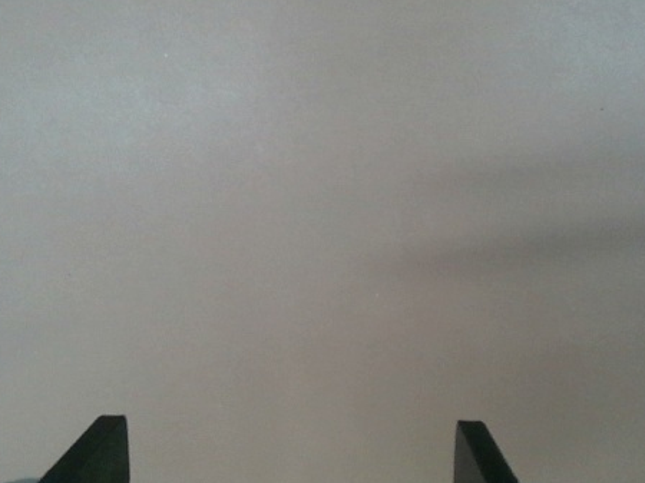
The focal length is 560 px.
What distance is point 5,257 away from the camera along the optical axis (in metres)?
0.631

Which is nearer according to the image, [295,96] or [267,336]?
[295,96]

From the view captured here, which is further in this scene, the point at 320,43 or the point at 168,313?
the point at 168,313

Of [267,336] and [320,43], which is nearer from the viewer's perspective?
[320,43]

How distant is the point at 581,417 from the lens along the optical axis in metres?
0.651

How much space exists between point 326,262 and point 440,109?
0.679 ft

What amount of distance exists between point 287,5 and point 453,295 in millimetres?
360

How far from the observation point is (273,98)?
589 mm

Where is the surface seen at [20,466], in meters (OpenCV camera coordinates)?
(-0.374, 0.279, 0.684)

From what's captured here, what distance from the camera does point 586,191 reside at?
0.600 metres

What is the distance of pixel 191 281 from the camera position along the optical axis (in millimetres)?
632

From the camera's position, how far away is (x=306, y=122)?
0.593 metres

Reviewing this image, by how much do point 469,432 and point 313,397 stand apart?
0.537 meters

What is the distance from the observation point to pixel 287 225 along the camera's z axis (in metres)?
0.616

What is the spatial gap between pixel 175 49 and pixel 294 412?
429mm

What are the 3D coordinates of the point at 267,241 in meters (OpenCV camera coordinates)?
(-0.061, 0.000, 0.620)

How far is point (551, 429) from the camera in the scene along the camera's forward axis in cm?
65.5

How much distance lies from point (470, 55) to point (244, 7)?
23.9 cm

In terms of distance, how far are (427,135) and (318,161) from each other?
12.0 cm

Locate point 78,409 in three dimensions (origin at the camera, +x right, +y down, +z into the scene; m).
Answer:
(-0.294, 0.202, 0.667)

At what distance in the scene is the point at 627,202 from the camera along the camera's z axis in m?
0.600
